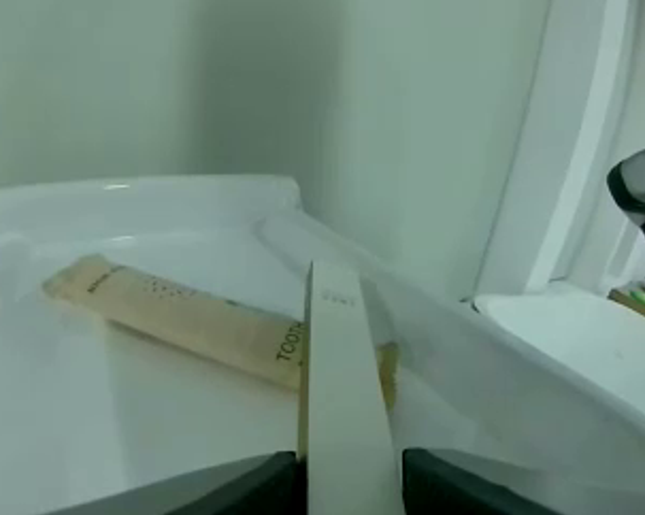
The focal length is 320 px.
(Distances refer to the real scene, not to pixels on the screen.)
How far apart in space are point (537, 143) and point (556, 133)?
65 mm

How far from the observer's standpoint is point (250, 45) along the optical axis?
1.396 ft

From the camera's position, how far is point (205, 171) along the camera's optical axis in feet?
1.51

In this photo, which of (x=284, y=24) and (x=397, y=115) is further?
(x=397, y=115)

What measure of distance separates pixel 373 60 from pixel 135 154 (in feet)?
1.38

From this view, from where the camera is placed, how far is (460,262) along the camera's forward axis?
3.149 feet

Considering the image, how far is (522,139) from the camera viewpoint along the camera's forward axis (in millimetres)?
869

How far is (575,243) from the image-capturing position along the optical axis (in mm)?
1458

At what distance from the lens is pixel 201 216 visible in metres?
0.33

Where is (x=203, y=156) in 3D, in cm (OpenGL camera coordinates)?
(-17.3, 14.9, -45.2)

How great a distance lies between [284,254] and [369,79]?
40.6cm

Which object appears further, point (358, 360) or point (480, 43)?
point (480, 43)

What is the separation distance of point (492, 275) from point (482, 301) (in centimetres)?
41.1

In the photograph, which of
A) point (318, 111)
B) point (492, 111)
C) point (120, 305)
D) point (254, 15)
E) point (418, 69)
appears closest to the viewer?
point (120, 305)

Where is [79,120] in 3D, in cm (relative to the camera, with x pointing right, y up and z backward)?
(-30.7, 18.1, -35.0)

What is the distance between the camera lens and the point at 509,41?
0.69 m

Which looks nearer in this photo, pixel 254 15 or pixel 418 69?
pixel 254 15

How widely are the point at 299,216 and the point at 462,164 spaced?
1.921 ft

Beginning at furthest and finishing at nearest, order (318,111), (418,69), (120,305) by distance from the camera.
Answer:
(418,69)
(318,111)
(120,305)

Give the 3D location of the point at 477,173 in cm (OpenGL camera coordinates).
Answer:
(42.2, 24.0, -82.3)

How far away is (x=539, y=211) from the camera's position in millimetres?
859

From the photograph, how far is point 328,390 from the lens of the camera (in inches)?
4.08

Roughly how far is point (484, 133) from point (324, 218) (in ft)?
1.70
